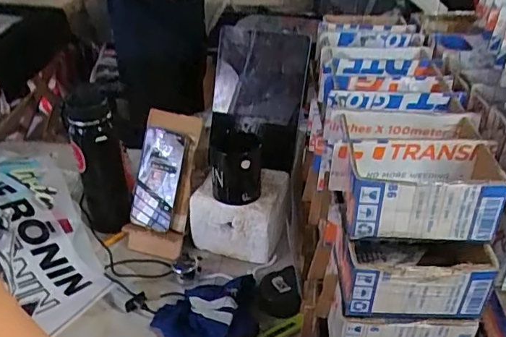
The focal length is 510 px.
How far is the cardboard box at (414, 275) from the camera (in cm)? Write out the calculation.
Edge pixels: (332, 257), (497, 272)
Physical size: about 18.8 cm
Apparent size = sqrt((497 - 332)^2 + (272 - 257)^2) = 166 px
Distance = focal length * physical size / apparent size = 510 * 18.8 / 166 = 57.8 cm
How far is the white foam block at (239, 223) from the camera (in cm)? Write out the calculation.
Edge pixels: (189, 216), (286, 216)
Physical size: about 17.1 cm
Apparent size = 286 - 189 = 97 px
Distance = focal length * physical size / apparent size = 510 * 17.1 / 97 = 89.9 cm
